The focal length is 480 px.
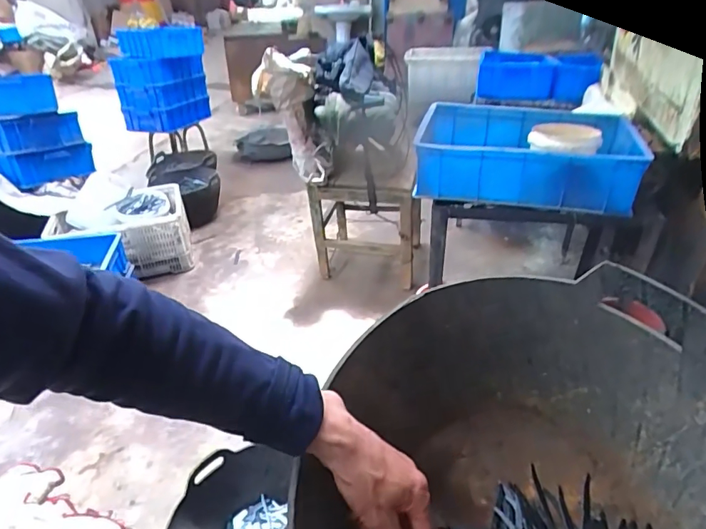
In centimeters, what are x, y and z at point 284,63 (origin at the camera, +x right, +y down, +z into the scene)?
(-24.9, -72.9, 172.2)

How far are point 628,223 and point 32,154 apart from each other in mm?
2478

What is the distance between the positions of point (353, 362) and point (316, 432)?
0.392ft

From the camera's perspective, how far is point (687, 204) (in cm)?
146.1

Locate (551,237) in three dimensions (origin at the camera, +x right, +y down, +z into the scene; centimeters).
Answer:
(96.3, -13.0, 230.9)

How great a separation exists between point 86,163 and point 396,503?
2.58 metres

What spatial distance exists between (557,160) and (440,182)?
0.886 ft

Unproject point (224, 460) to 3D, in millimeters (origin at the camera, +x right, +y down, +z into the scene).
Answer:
(-306, 468, 1133)

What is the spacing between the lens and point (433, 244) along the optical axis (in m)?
1.26

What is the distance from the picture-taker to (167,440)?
4.679 feet

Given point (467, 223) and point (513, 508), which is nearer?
point (513, 508)

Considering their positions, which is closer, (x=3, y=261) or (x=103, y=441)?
(x=3, y=261)

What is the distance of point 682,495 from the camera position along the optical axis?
472 mm

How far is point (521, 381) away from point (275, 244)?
6.469ft

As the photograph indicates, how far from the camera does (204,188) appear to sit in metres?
2.69

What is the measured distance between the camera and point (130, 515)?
1254mm

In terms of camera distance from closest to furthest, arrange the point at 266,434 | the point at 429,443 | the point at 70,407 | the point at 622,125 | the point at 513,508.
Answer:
the point at 266,434
the point at 513,508
the point at 429,443
the point at 622,125
the point at 70,407

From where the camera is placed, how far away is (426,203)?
7.330 ft

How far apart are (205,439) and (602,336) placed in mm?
1265

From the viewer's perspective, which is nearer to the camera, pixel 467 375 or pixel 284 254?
pixel 467 375

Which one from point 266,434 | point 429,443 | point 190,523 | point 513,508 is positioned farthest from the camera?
point 190,523

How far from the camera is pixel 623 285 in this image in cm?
47.5

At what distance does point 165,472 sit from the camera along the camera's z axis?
1.34m
